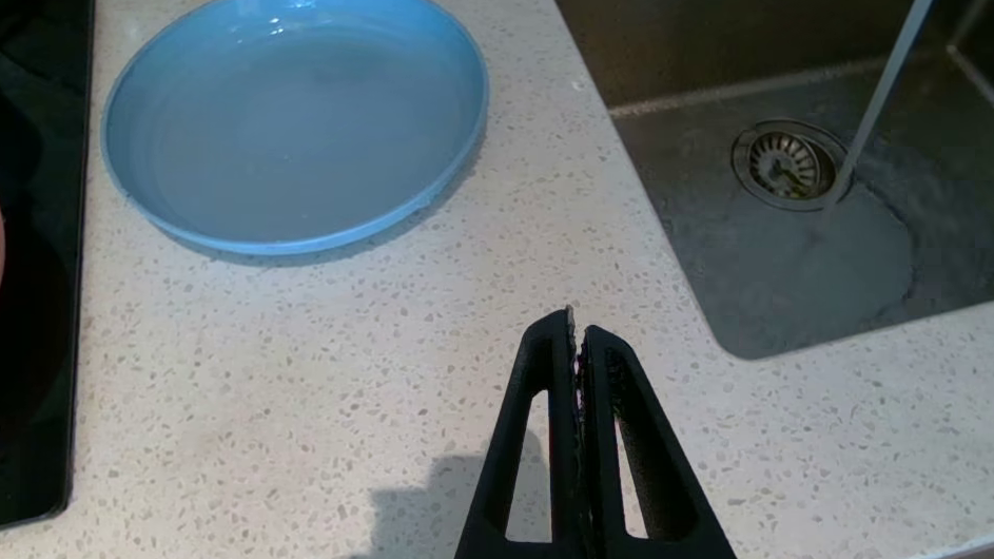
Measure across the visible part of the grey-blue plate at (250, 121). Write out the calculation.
Actual span ≈ 19.9 cm
Opposite edges: (101, 136), (487, 98)
Apparent span = sqrt((487 - 101)^2 + (136 - 98)^2) = 388 px
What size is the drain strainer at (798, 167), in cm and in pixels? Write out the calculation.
Actual span ≈ 10.0 cm
Opposite edges: (734, 145), (834, 180)
Apparent span = sqrt((834 - 734)^2 + (180 - 145)^2) = 106 px
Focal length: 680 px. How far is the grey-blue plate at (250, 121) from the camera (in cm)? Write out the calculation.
Distance from the camera = focal length * actual span / apparent span = 680 * 19.9 / 388 = 34.9 cm
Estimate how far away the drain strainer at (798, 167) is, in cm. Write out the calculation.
Distance from the camera = focal length * actual span / apparent span = 680 * 10.0 / 106 = 64.2 cm
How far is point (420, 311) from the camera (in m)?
0.330
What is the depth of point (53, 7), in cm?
43.1
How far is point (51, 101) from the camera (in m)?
0.390
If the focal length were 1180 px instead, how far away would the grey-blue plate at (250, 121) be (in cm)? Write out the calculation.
Distance from the camera = focal length * actual span / apparent span = 1180 * 19.9 / 388 = 60.5 cm
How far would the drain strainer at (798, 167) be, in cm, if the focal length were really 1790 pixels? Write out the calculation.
Distance from the camera = focal length * actual span / apparent span = 1790 * 10.0 / 106 = 168.9 cm
